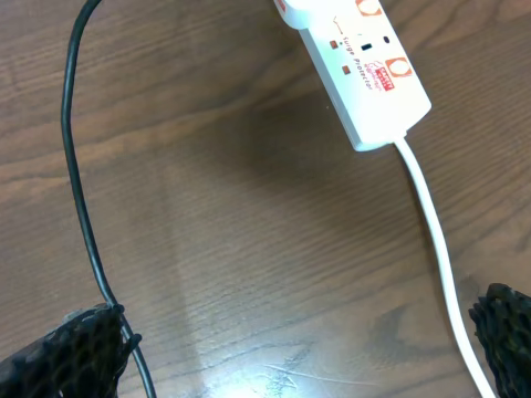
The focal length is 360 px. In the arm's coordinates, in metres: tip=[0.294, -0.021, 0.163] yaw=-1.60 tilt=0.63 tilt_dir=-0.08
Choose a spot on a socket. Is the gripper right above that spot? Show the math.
Socket: pixel (364, 72)
Going straight down, the gripper lands at: (280, 292)
Offset right in the picture ≈ 0.059 m
Offset up in the picture ≈ 0.159 m
Picture right, in the arm's axes = (cos(yaw), sin(yaw)) = (cos(-1.60), sin(-1.60)) = (-0.029, -1.000)
Picture up, in the arm's axes = (-sin(yaw), cos(yaw)) = (1.000, -0.029)
Move = offset right × picture right + offset up × picture up = 0.059 × (-0.029, -1.000) + 0.159 × (1.000, -0.029) = (0.157, -0.064) m
Goal = tip + move = (0.294, -0.021) + (0.157, -0.064) = (0.451, -0.085) m
Distance to move = √(0.157² + (-0.064)²) = 0.170 m
Lined up (within 0.02 m)? 0.170 ≥ 0.02, so no
